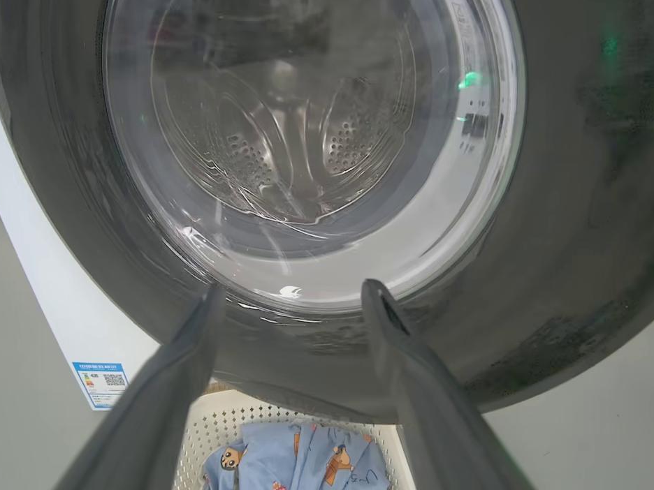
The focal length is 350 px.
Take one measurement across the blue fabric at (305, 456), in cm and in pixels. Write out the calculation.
Actual size ≈ 21.3 cm
Endpoints: (209, 456), (381, 456)
Apparent size = 381 − 209 = 172 px
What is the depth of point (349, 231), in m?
0.40
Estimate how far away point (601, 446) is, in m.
0.52
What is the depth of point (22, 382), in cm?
56.3
